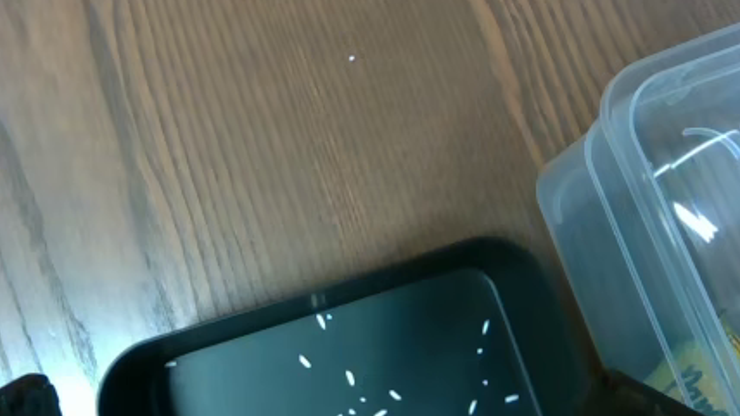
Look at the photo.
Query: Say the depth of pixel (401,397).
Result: 259 millimetres
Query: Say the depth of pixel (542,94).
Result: 294 millimetres
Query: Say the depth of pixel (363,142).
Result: 281 millimetres
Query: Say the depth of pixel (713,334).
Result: 179 millimetres
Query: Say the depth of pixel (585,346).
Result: 271 millimetres
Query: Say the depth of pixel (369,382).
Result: 259 millimetres
